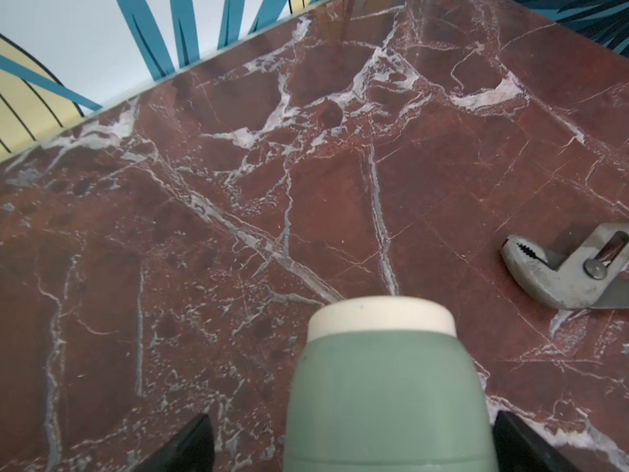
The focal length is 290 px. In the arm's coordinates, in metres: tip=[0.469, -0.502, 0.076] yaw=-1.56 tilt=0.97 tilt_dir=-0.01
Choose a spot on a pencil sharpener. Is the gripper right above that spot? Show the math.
Pencil sharpener: pixel (389, 405)
Going straight down, the gripper lands at: (353, 422)
Error right in the image: about 0.007 m
Error up in the image: about 0.003 m
Image right, in the arm's axes = (cos(yaw), sin(yaw)) = (cos(-1.56), sin(-1.56)) = (0.011, -1.000)
Image up, in the arm's axes = (-sin(yaw), cos(yaw)) = (1.000, 0.011)
Move = error right * image right + error up * image up = 0.007 * (0.011, -1.000) + 0.003 * (1.000, 0.011) = (0.003, -0.007) m
Goal = tip + move = (0.469, -0.502) + (0.003, -0.007) = (0.472, -0.509) m
Distance to move = sqrt(0.003^2 + (-0.007)^2) = 0.008 m
Lined up (within 0.02 m)? 0.008 < 0.02, so yes
